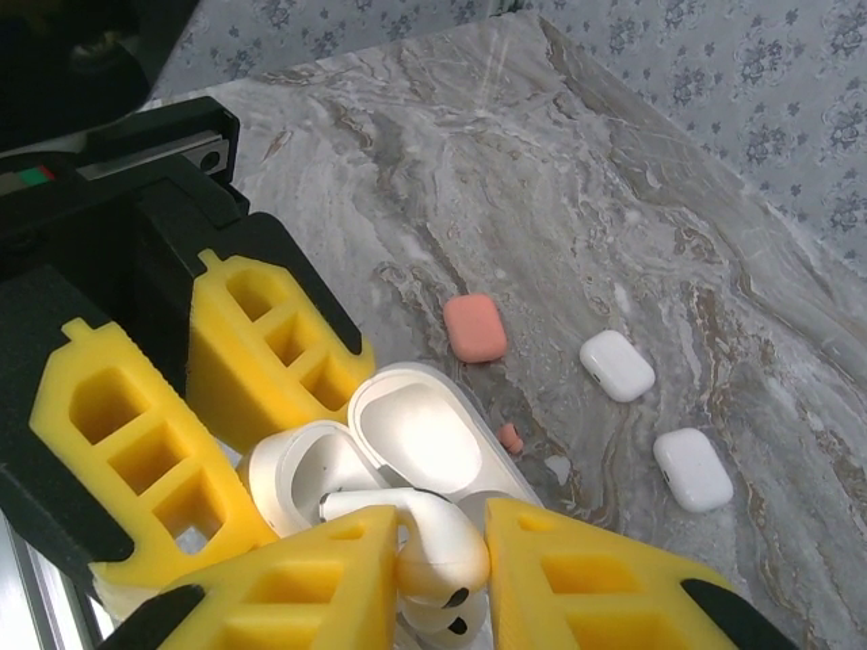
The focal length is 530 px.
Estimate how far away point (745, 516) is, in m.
0.388
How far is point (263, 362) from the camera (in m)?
0.107
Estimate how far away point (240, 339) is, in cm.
10.5
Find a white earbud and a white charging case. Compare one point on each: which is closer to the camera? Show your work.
White earbud: at (443, 561), depth ≈ 8.2 cm
White charging case: at (691, 466), depth ≈ 38.3 cm
Depths: 8.2 < 38.3
Closer to the camera: white earbud
